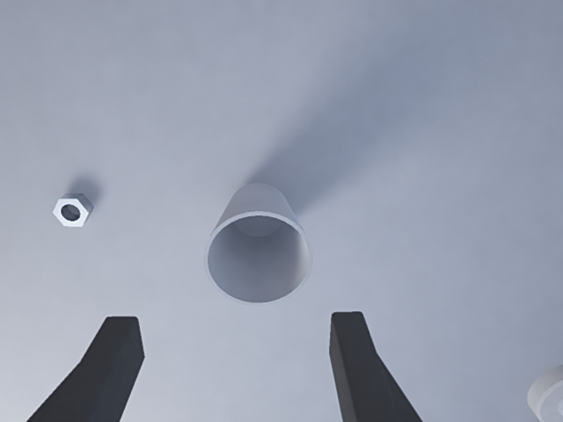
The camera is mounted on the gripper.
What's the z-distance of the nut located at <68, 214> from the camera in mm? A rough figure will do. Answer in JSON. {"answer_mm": 347}
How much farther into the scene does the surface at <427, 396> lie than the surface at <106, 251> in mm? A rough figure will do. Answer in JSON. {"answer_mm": 105}
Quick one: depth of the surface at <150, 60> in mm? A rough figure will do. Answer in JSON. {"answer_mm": 305}
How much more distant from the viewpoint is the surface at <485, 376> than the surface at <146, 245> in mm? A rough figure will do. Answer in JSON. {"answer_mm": 97}
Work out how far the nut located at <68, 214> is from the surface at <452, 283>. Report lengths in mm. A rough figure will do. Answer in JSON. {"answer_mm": 379}
